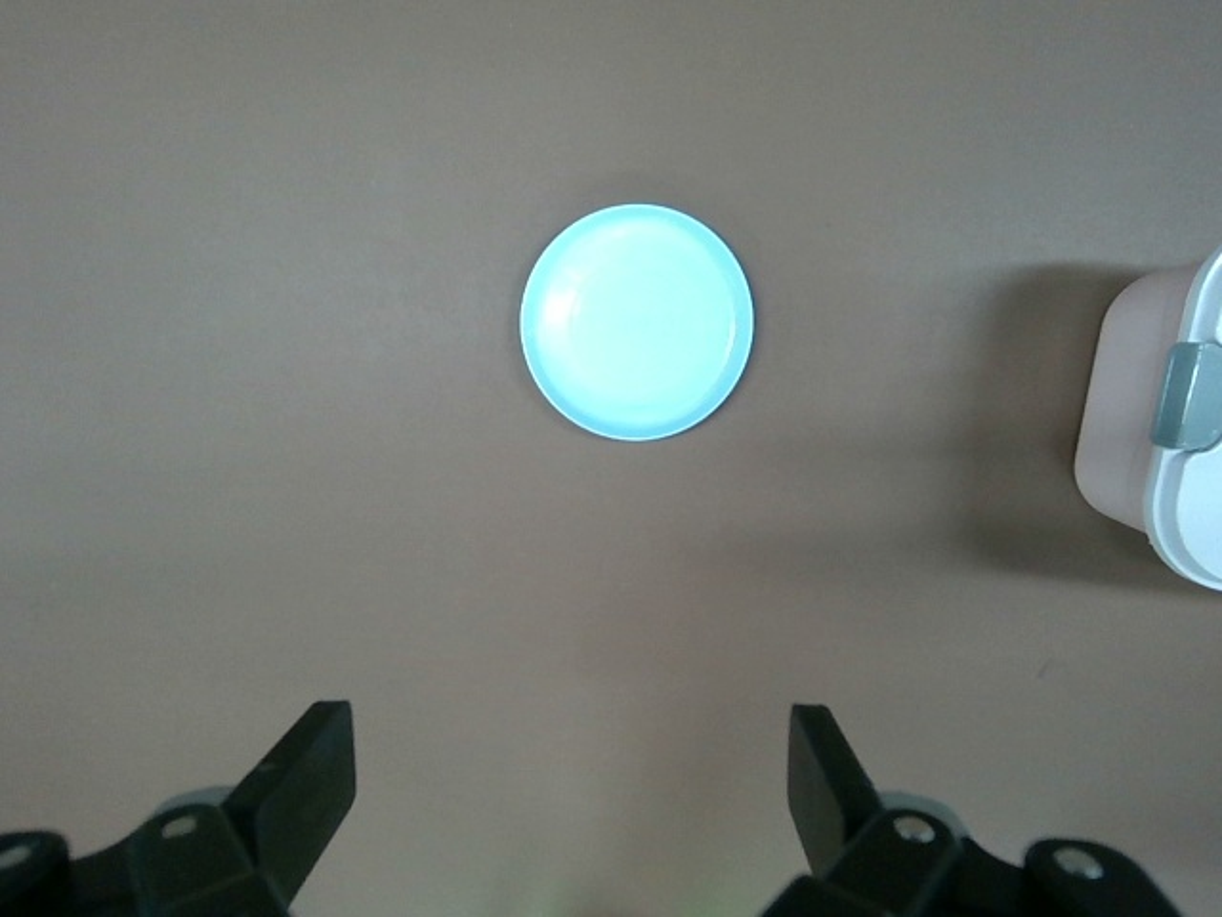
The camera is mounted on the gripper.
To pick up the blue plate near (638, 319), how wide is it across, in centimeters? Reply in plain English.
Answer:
The true width of the blue plate near (638, 319) is 18.5 cm.
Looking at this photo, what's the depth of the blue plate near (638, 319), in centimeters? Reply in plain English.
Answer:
The range from the camera to the blue plate near (638, 319) is 59.9 cm.
